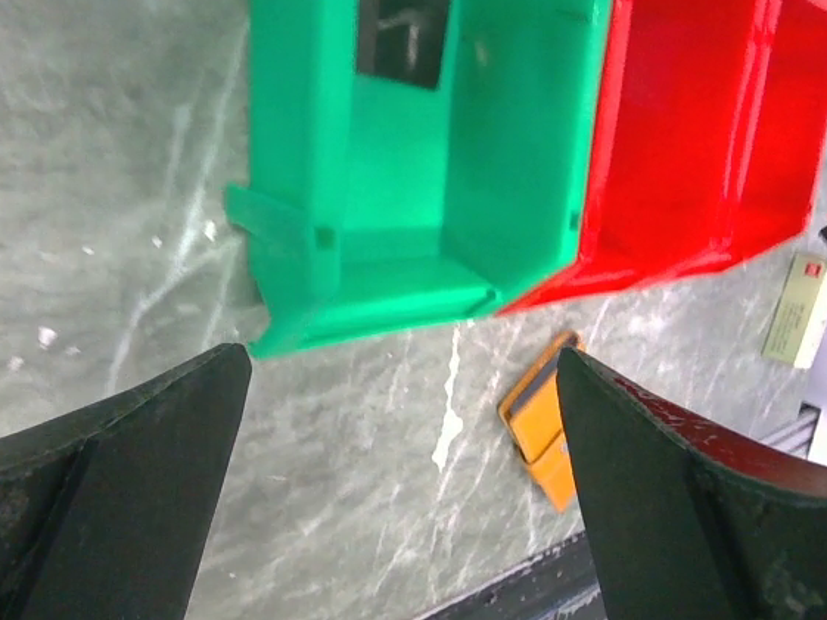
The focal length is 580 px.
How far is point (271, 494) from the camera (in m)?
0.276
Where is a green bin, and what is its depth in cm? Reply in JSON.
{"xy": [397, 270], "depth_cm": 26.3}
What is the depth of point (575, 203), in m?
0.230
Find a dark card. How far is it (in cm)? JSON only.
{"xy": [403, 22], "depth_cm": 24.7}
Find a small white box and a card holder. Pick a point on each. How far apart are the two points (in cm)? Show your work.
Small white box: at (801, 312), depth ≈ 57.3 cm
Card holder: at (543, 417), depth ≈ 35.7 cm
Offset across the image ≈ 31.0 cm
Depth offset = 57.3 − 35.7 = 21.6 cm
Straight-line distance = √(offset across the image² + depth offset²) = √(31.0² + 21.6²) = 37.8 cm
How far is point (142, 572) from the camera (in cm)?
9.5
